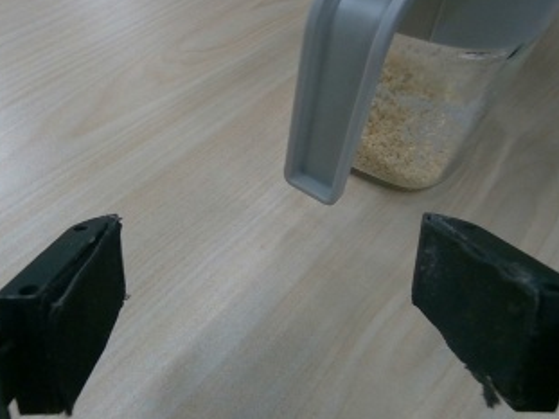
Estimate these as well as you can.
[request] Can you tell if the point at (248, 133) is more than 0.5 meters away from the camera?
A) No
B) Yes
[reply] A) No
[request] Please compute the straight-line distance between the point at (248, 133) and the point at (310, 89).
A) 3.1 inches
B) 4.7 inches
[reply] A) 3.1 inches
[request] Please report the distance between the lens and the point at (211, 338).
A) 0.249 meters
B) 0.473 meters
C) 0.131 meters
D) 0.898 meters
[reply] C) 0.131 meters
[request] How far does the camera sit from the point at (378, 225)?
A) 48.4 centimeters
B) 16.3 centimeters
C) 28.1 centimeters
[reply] B) 16.3 centimeters
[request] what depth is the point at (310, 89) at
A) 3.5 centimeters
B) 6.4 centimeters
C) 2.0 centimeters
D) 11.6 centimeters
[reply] D) 11.6 centimeters
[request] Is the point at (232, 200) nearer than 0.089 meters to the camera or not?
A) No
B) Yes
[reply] A) No
